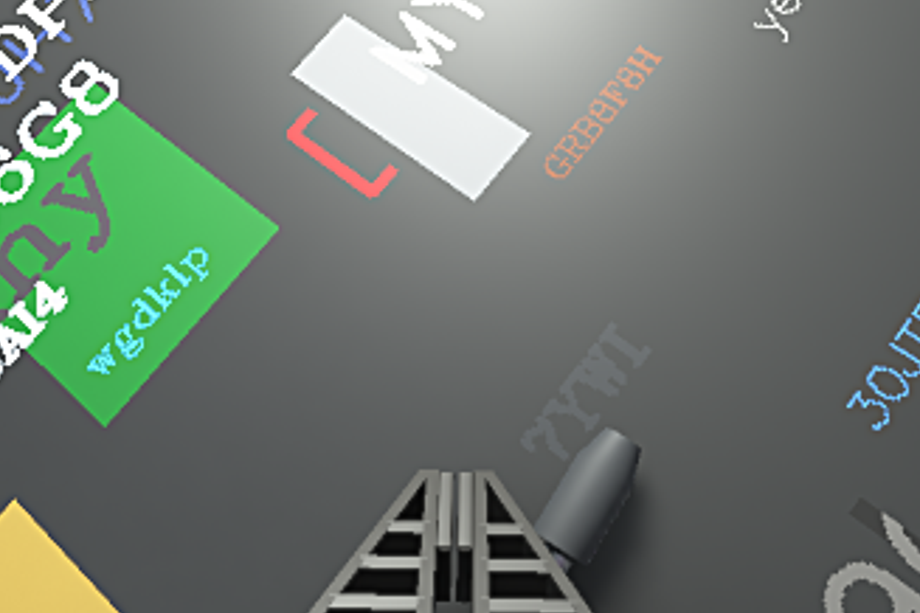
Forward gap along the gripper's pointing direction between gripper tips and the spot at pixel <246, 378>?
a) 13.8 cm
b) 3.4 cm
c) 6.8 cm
b)
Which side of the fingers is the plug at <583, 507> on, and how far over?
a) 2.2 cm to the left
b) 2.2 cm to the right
b)
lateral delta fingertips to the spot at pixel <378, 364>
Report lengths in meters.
0.016 m to the left.
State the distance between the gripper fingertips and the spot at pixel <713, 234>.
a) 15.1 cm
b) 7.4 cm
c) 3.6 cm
b)
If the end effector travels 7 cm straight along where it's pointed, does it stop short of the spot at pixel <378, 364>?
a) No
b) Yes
a)
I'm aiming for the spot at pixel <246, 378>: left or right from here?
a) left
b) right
a)
